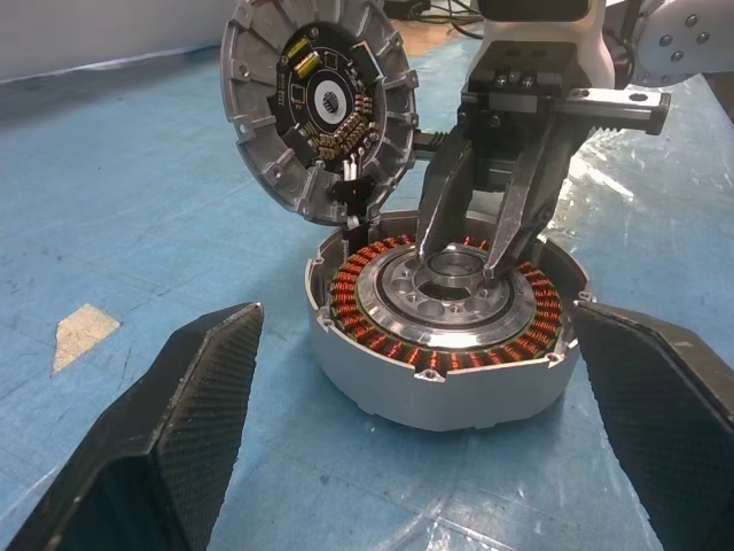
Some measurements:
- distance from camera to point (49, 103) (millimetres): 465
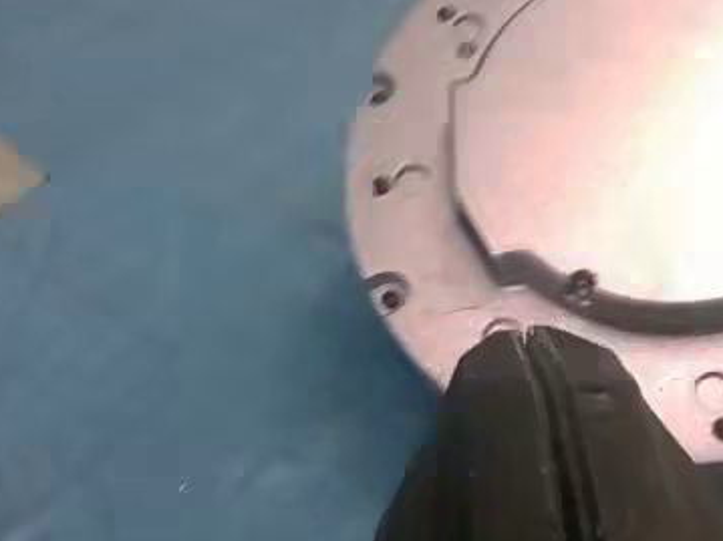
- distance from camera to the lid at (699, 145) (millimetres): 107
